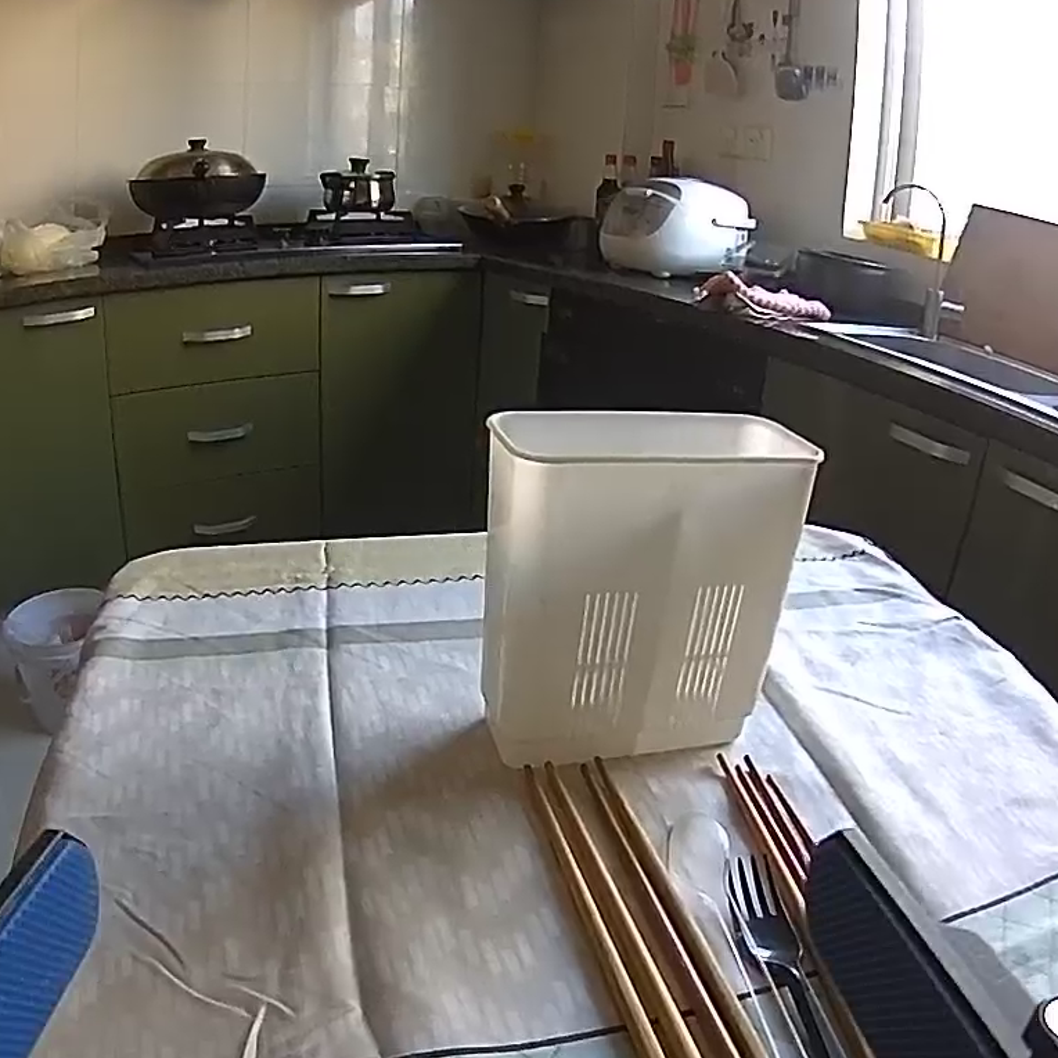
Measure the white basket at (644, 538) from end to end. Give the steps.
Physical span ~ 16.3 cm
Edge pixels: (646, 752), (655, 413)
Apparent span = sqrt((655 - 646)**2 + (752 - 413)**2) = 339 px
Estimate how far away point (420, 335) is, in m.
1.884
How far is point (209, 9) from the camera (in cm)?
175.5
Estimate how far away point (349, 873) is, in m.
0.339
